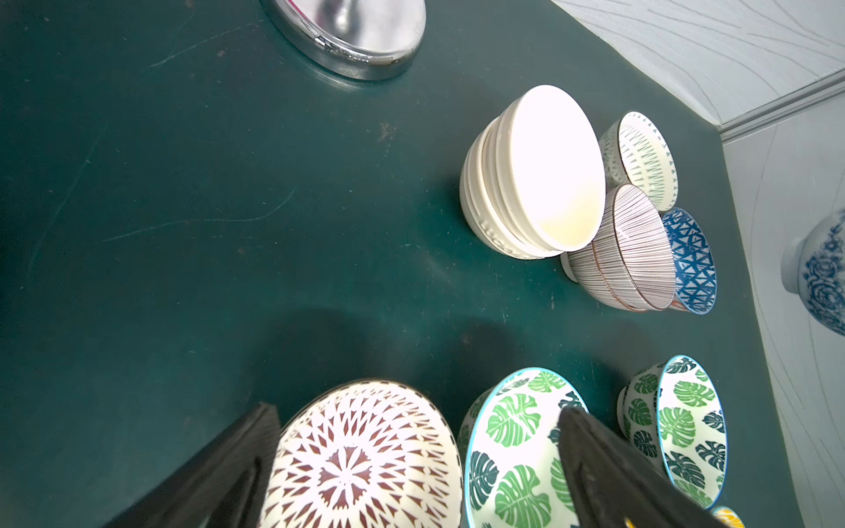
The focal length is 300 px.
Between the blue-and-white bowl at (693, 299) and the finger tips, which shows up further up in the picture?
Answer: The blue-and-white bowl at (693, 299)
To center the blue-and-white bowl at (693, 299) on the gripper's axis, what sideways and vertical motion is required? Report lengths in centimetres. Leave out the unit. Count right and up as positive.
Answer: 31.7, -10.6
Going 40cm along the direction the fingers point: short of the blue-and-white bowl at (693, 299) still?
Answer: No
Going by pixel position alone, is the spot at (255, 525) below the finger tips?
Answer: Yes
